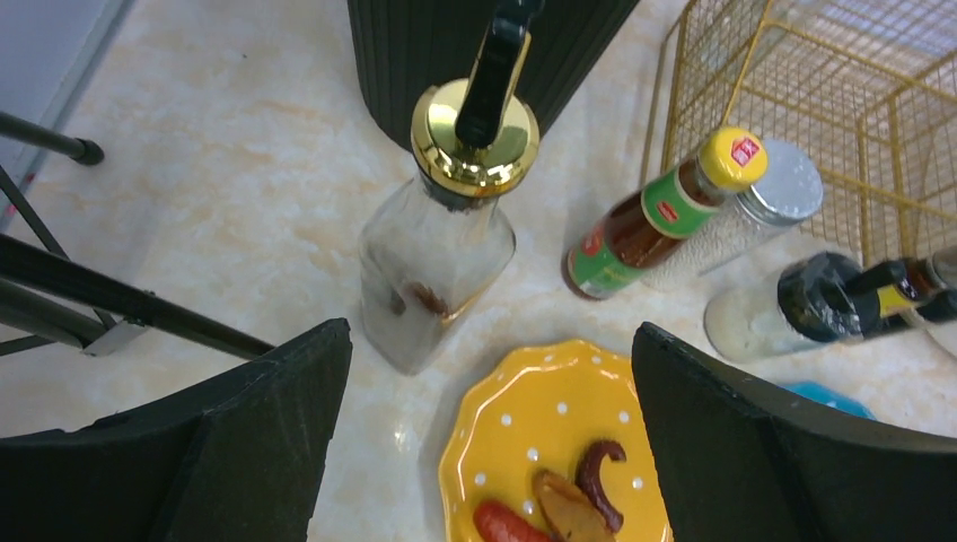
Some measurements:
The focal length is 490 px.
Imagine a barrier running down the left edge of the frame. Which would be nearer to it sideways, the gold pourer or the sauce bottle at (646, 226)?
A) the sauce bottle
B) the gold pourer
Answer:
B
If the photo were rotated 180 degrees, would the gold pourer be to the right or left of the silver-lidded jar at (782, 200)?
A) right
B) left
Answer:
A
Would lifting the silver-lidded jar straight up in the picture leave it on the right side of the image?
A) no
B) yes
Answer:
B
